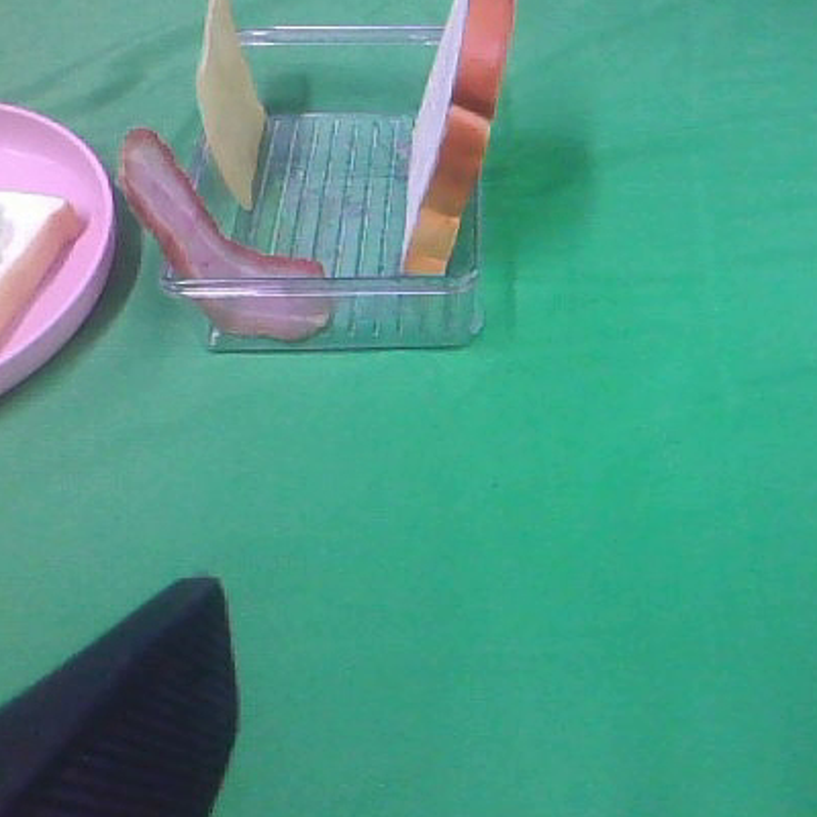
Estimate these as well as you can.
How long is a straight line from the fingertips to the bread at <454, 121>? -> The gap is 13.0 in.
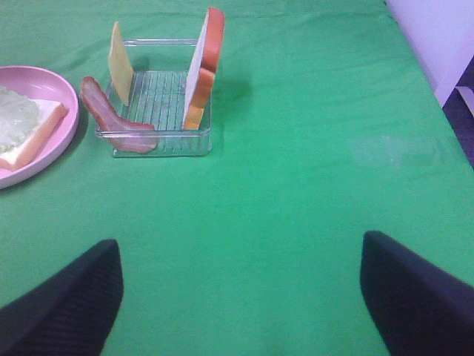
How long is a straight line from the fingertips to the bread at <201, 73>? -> The gap is 13.0 in.
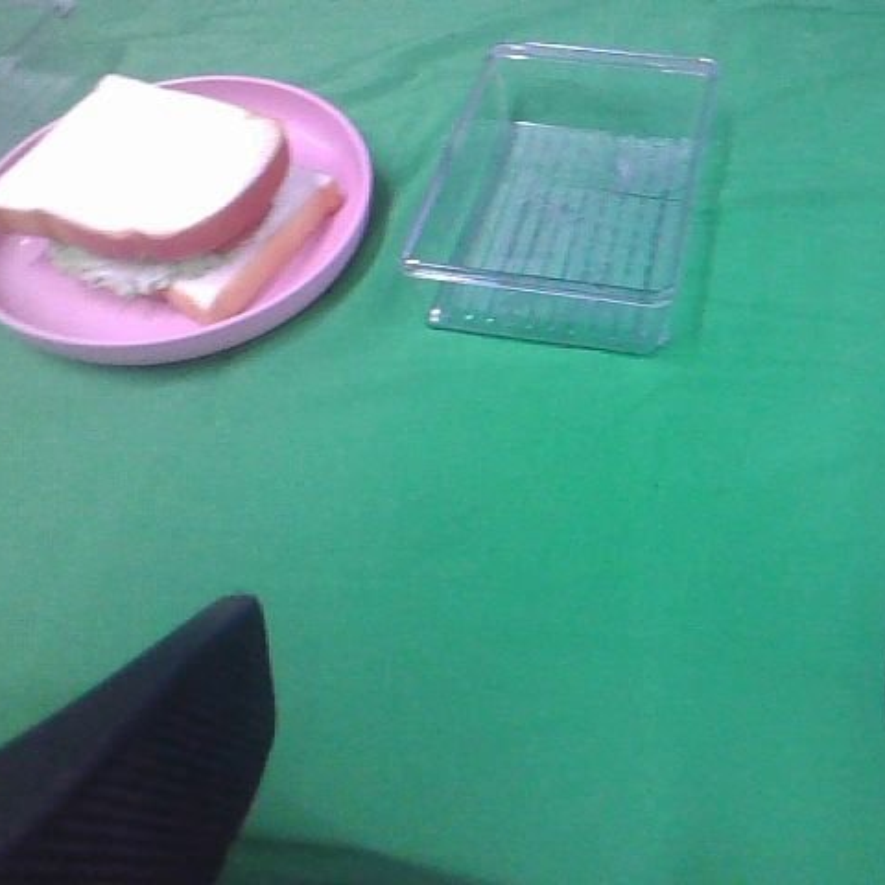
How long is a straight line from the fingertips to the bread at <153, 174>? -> The gap is 16.7 in.
